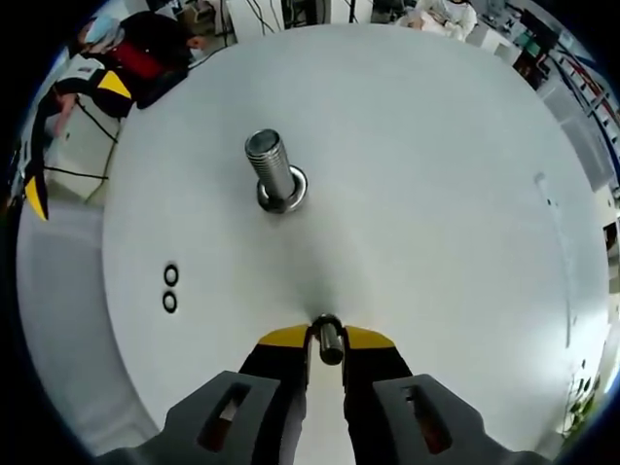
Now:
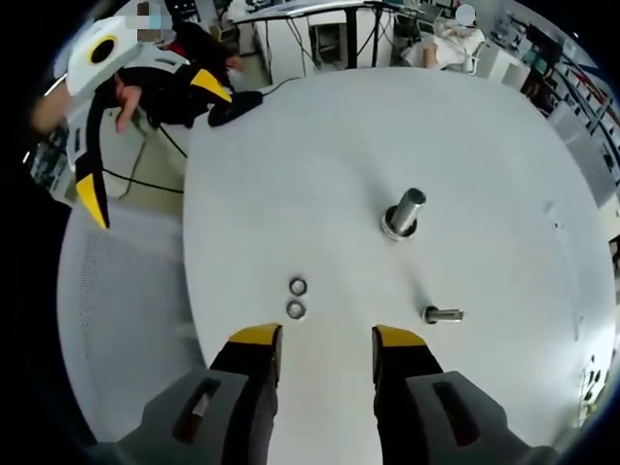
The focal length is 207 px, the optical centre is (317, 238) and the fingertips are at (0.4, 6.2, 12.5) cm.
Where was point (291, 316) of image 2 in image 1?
[167, 309]
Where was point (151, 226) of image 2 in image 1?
[81, 216]
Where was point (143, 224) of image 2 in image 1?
[73, 216]
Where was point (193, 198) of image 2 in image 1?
[115, 186]
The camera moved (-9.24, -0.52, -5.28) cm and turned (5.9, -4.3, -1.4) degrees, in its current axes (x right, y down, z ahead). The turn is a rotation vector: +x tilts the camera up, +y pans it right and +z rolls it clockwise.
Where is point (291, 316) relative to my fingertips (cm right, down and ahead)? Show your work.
Match in image 1: (167, 309)
Lens distortion: too large to triangulate
Depth by eye ≈ 19.1 cm
Right of the camera ≈ -2.5 cm
Down from the camera ≈ 7.6 cm
Offset = (right, down, depth) − fingertips = (-2.5, 7.6, 19.1) − (0.4, 6.2, 12.5) = (-2.9, 1.4, 6.6) cm
Between the fingers? no
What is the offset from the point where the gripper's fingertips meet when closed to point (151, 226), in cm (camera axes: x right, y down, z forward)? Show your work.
Match in image 1: (81, 216)
Lens distortion: too large to triangulate
Depth by eye ≈ 21.1 cm
Right of the camera ≈ -22.3 cm
Down from the camera ≈ -1.6 cm
Offset = (right, down, depth) − fingertips = (-22.3, -1.6, 21.1) − (0.4, 6.2, 12.5) = (-22.7, -7.8, 8.6) cm
Between the fingers? no
